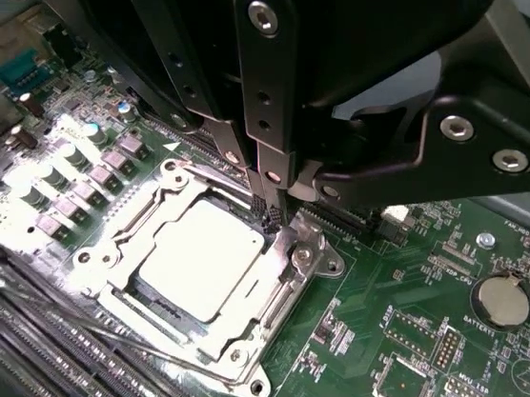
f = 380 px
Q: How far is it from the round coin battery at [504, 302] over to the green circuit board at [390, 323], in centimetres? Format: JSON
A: {"estimate_cm": 4.6}
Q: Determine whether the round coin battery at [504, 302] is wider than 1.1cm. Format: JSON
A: {"estimate": true}
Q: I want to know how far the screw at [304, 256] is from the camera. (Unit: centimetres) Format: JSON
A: {"estimate_cm": 16.0}
